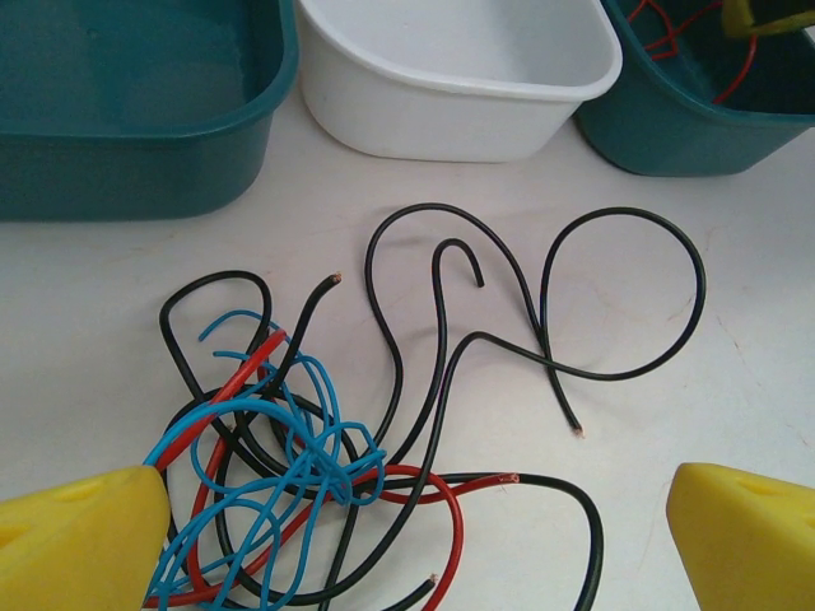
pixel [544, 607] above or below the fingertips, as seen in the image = below
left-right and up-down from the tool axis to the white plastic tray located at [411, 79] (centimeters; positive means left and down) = (0.1, -6.7)
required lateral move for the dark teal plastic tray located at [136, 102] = left
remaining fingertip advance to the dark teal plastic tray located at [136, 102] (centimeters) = 17.5
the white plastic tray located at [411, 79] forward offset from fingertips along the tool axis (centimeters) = 14.7
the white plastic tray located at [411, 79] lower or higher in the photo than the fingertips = higher
